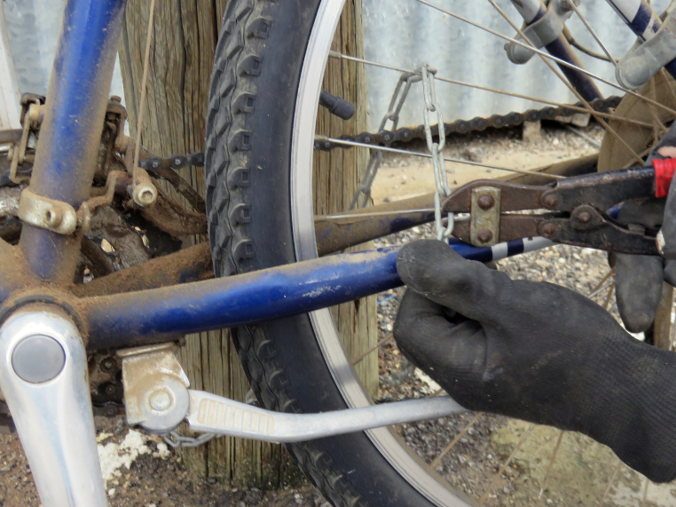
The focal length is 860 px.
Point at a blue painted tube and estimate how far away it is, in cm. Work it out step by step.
Pixel: (258, 295)
Edge pixels: (91, 327), (549, 241)
Apparent span = sqrt((549 - 91)**2 + (327 - 241)**2) = 466 px
Real span ~ 26.1 cm
Distance from the camera = focal length * real span / apparent span = 860 * 26.1 / 466 = 48.2 cm
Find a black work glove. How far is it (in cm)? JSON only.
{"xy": [551, 360], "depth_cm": 46.6}
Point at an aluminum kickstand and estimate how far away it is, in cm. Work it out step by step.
Pixel: (310, 423)
Edge pixels: (188, 420), (465, 409)
Apparent span = sqrt((465 - 188)**2 + (420 - 409)**2) = 277 px
Real span ~ 15.8 cm
Distance from the camera = focal length * real span / apparent span = 860 * 15.8 / 277 = 49.1 cm
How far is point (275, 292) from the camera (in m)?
0.483
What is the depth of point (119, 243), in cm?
54.2
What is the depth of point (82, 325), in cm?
46.4
